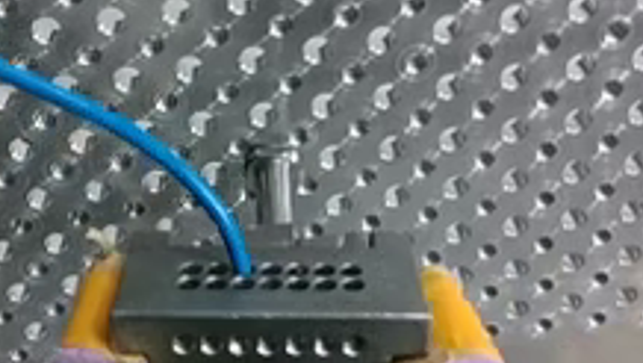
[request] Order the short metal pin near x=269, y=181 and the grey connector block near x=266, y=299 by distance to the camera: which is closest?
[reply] the grey connector block
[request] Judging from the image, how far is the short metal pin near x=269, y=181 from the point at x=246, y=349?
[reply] 163 millimetres
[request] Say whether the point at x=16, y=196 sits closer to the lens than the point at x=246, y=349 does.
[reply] nope
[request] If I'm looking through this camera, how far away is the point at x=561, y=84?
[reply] 286 millimetres
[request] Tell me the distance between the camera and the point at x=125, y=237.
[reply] 309 millimetres
